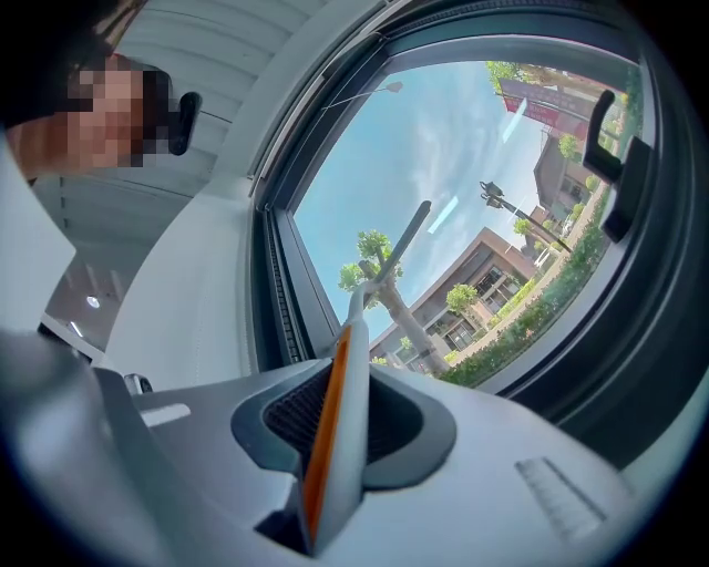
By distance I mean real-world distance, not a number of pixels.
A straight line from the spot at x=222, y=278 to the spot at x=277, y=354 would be 218 mm long.
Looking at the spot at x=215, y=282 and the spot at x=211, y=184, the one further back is the spot at x=211, y=184.
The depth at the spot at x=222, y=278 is 314 mm.
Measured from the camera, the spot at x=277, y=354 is 244 mm away.
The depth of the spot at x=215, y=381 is 177 mm.
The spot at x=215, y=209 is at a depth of 474 mm.
